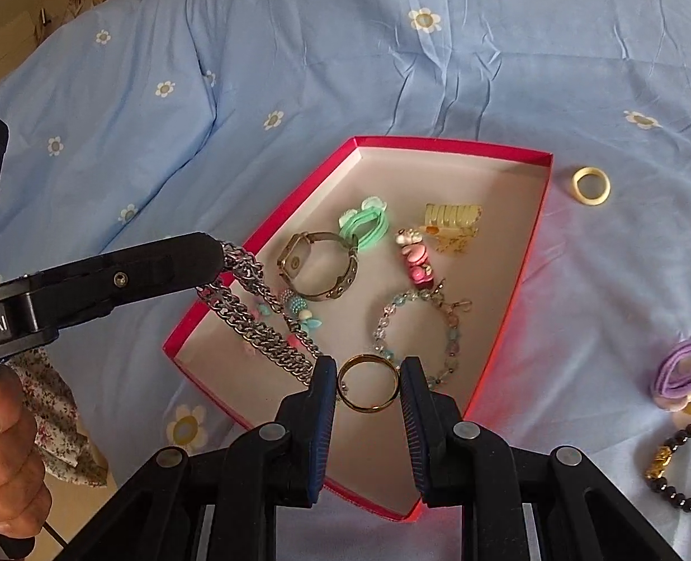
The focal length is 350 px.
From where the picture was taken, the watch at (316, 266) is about 28 centimeters away.
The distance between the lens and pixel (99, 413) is 27 centimeters.
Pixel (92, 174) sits 56 centimeters from the camera.
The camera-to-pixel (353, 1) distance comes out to 42 centimeters.
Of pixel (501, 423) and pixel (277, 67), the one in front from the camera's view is pixel (501, 423).
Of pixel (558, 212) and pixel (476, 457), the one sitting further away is pixel (558, 212).
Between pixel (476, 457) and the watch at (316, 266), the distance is 22 centimeters.
